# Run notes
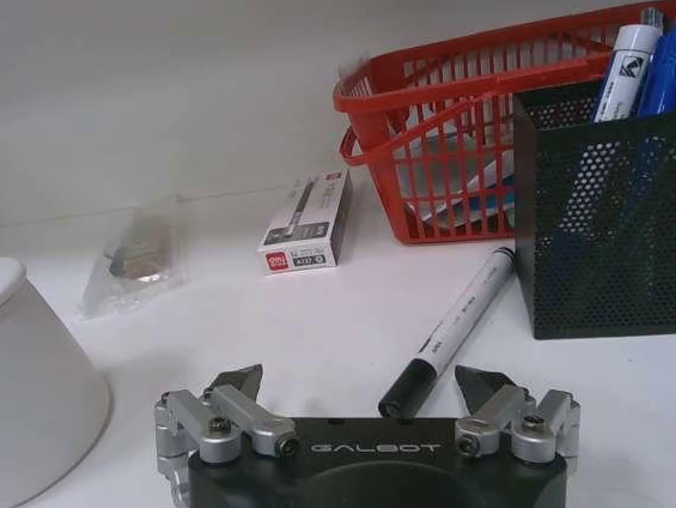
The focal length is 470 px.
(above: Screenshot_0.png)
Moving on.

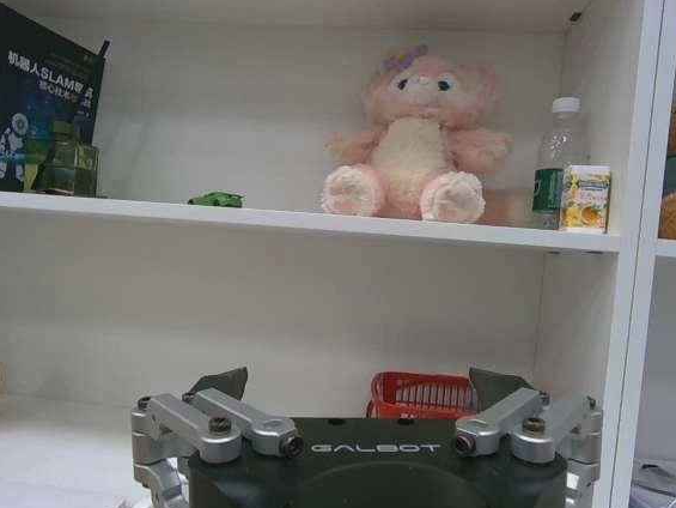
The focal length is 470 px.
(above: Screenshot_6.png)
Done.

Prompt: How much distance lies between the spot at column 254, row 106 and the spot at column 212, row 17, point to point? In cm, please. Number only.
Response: 15.3

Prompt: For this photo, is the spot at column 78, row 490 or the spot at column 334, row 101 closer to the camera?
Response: spot at column 78, row 490

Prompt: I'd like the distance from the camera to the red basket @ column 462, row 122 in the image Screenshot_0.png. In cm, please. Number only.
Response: 27.6

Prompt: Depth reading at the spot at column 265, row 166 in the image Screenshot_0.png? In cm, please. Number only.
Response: 51.6

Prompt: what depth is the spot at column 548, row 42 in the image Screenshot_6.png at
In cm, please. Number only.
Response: 73.5

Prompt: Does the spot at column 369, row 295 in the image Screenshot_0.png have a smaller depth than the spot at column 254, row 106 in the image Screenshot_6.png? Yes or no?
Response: Yes.

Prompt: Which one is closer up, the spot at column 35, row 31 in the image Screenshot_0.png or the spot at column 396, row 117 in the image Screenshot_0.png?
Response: spot at column 396, row 117 in the image Screenshot_0.png

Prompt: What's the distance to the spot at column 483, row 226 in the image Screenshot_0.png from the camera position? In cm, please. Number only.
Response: 32.6

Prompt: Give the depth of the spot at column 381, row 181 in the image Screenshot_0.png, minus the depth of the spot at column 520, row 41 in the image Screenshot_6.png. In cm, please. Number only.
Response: -41.8

